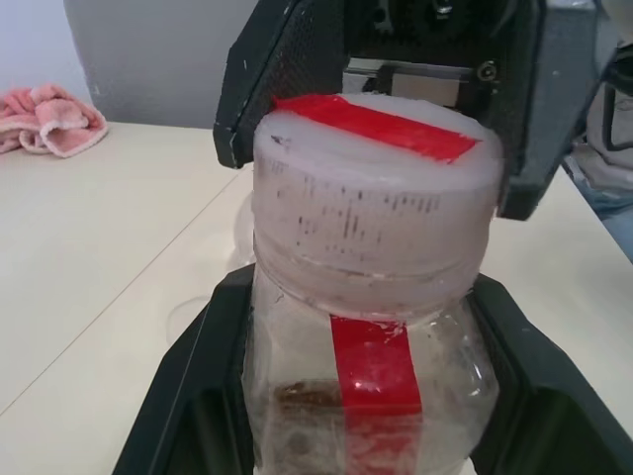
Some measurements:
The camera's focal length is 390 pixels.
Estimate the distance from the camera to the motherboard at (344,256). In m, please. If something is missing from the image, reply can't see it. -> can't see it
So how much further back is the spot at pixel (445,34) than the spot at pixel (334,416), then (m)? -> 0.036 metres
Locate the bottle with one point. If something is missing from the image, reply can't see it. -> (371,396)
